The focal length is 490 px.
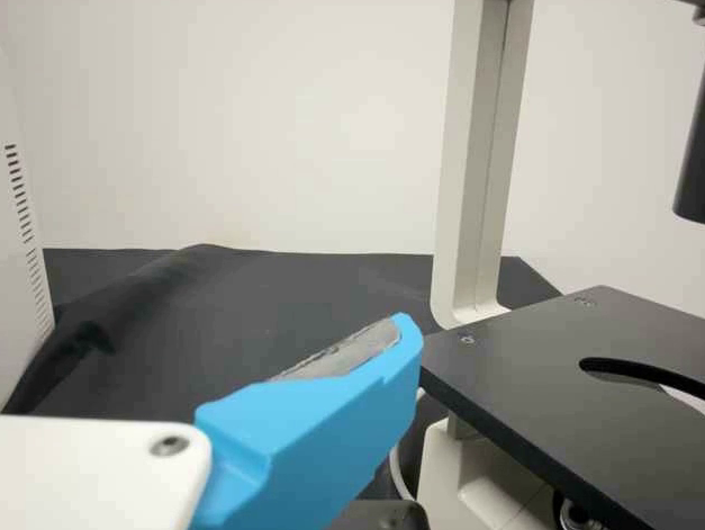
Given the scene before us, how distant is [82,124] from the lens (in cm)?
108.0

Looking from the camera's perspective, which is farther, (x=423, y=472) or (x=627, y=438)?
(x=423, y=472)

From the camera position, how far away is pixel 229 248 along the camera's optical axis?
112.0 cm

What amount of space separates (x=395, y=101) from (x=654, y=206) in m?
0.59

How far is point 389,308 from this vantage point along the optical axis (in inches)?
31.66

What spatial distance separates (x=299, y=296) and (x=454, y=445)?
0.59m

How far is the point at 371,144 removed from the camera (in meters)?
1.05

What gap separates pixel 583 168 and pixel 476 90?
877 millimetres

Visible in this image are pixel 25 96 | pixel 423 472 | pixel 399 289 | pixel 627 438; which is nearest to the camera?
pixel 627 438

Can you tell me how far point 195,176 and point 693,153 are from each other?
1044 mm

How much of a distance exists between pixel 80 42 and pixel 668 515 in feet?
3.99

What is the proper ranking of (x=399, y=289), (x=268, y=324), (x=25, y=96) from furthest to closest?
(x=25, y=96)
(x=399, y=289)
(x=268, y=324)

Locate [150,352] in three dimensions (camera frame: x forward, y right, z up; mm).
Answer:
(647, -266, -116)

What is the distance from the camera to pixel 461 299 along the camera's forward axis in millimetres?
318

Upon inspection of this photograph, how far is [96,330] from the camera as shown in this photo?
630 mm

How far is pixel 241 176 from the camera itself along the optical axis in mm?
1097

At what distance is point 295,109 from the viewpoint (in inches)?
40.97

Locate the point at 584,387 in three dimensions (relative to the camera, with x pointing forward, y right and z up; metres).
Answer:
(0.221, 0.103, -0.055)

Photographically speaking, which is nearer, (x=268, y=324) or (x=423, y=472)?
(x=423, y=472)

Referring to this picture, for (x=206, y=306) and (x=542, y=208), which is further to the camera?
(x=542, y=208)

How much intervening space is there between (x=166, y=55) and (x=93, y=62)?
0.517 feet

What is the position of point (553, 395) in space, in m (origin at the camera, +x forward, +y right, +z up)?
(0.215, 0.088, -0.057)

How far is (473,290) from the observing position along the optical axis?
0.32 metres
